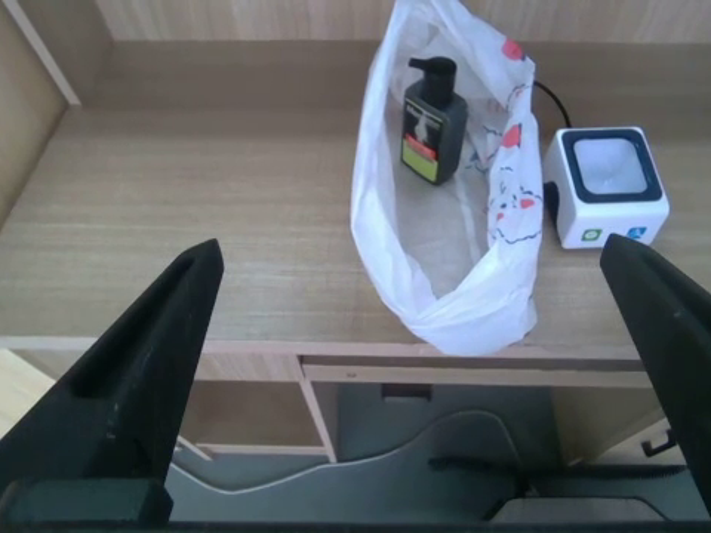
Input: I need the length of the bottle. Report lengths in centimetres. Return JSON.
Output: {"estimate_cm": 13.2}
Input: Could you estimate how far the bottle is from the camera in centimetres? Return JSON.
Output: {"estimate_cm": 46.9}
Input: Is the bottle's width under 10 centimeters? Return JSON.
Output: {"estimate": true}
